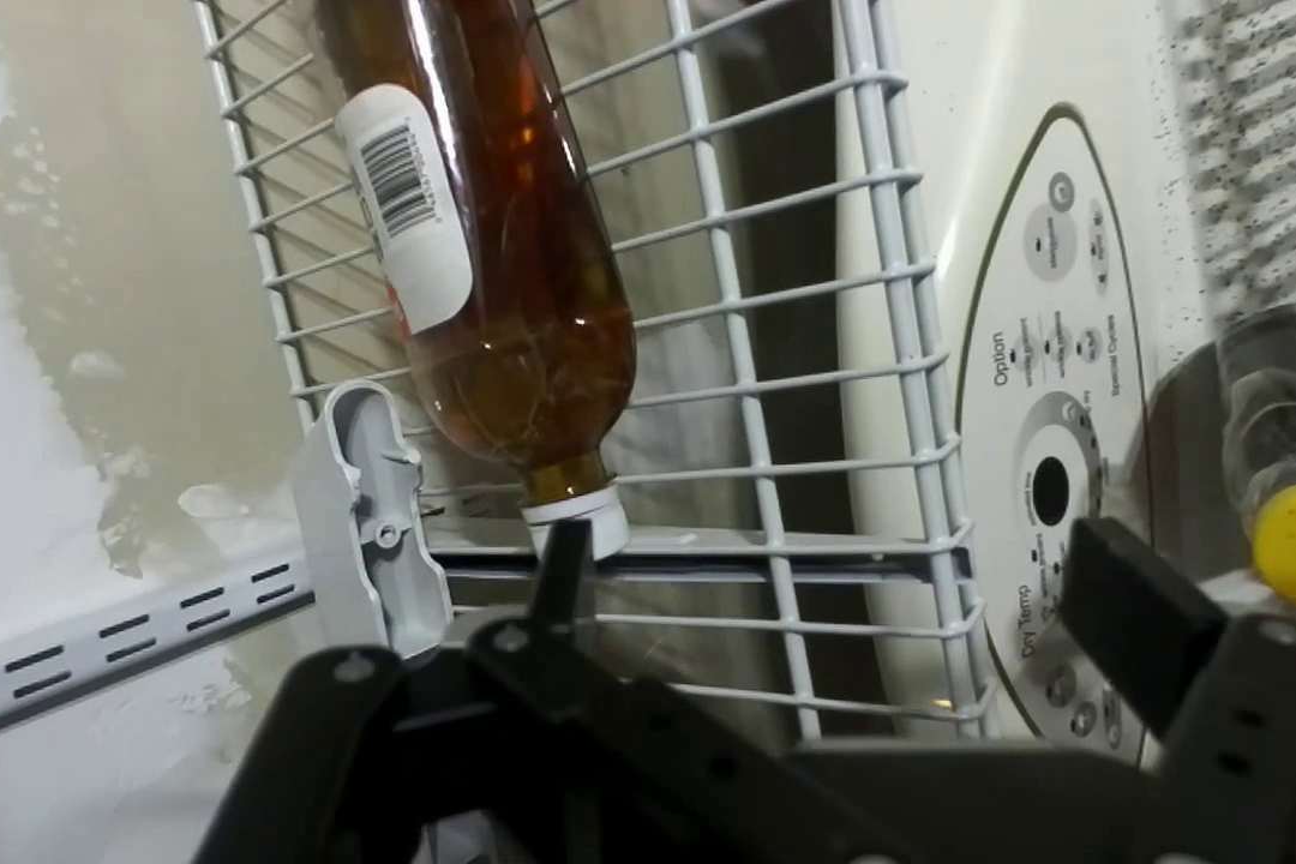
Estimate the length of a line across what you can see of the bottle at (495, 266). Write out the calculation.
Actual size ≈ 6.3 cm
Edges: (393, 298), (605, 234)
Size in pixels = sqrt((605 - 393)^2 + (298 - 234)^2) = 221 px
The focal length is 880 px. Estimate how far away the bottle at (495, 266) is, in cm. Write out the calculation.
Distance = focal length * actual size / size in pixels = 880 * 6.3 / 221 = 25.1 cm
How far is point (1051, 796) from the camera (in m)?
0.09
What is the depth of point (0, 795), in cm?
33.4
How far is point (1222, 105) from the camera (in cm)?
43.2
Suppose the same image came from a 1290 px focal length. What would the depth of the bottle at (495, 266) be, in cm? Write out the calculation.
Distance = focal length * actual size / size in pixels = 1290 * 6.3 / 221 = 36.8 cm
